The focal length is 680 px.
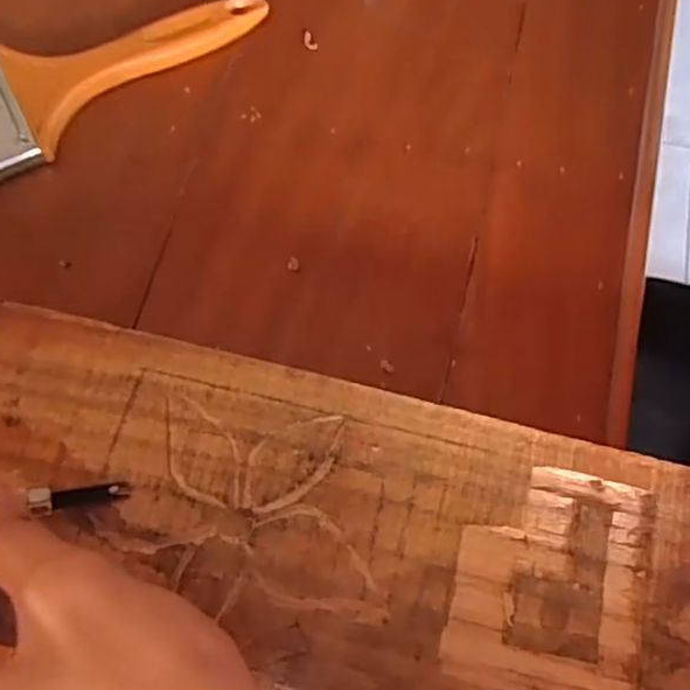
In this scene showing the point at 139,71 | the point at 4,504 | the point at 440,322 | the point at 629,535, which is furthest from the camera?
the point at 139,71

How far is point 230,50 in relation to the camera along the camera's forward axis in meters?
0.346

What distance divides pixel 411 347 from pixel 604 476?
9.6 centimetres

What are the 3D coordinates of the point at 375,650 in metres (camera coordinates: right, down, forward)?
(0.009, 0.095, 0.205)

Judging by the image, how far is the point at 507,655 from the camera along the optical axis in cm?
20.8

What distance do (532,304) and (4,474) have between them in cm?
22.0

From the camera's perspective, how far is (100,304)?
0.966ft

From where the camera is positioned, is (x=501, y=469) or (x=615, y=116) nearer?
(x=501, y=469)

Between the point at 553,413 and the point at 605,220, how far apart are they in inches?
3.78

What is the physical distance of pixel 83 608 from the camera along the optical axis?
150mm

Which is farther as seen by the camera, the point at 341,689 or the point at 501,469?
the point at 501,469

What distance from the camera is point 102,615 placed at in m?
0.149

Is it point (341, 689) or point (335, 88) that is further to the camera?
point (335, 88)

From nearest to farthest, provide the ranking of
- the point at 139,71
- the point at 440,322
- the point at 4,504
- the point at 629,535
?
the point at 4,504, the point at 629,535, the point at 440,322, the point at 139,71

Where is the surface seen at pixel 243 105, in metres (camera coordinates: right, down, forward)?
(-0.049, -0.113, 0.334)

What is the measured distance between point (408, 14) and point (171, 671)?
32.9 cm

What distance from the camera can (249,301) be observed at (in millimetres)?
298

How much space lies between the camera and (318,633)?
207 millimetres

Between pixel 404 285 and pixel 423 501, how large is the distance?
4.27 inches

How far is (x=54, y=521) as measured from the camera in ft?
0.707

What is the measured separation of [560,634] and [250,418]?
0.122 metres

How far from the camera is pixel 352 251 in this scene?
0.997 feet

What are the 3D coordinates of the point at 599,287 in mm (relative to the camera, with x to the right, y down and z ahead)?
(110, -24, 302)
